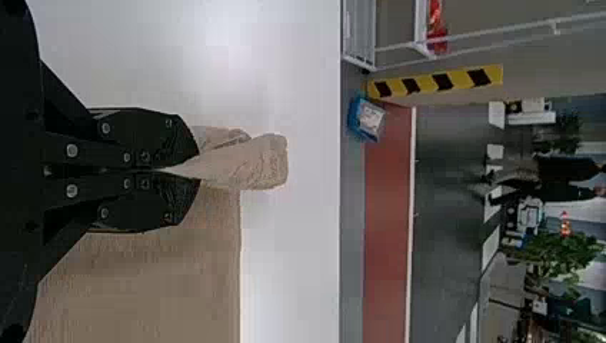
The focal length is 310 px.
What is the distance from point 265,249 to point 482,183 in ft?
19.616

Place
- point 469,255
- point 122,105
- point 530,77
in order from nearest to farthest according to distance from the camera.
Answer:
point 122,105
point 530,77
point 469,255

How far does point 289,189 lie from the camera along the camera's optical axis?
0.367m

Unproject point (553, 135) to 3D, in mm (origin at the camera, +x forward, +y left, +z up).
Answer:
(10592, -8666, 1215)

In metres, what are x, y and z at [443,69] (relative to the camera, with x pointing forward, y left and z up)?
(1.775, -0.811, 0.582)

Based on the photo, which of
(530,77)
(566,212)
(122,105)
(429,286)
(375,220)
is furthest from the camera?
(566,212)

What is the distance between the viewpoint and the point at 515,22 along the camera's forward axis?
5.083 ft

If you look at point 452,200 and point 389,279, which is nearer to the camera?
point 389,279

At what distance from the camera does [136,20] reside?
23.3 centimetres

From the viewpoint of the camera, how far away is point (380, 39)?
2.009 m

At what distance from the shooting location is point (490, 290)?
5.831 meters

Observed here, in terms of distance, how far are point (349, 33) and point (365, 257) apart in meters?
1.522

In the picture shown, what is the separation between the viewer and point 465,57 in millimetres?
1696

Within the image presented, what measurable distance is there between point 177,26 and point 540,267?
8.978 meters

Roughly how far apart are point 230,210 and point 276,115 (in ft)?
0.392

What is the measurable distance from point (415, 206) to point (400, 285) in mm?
745

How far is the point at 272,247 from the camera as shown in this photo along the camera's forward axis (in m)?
0.351

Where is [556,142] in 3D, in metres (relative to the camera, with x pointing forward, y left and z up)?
(10.577, -8.753, 0.967)

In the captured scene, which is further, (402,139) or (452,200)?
(452,200)

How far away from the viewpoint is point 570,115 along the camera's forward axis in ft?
33.597

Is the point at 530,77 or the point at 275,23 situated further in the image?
the point at 530,77

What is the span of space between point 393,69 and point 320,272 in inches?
70.92

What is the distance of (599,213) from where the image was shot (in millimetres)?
9880
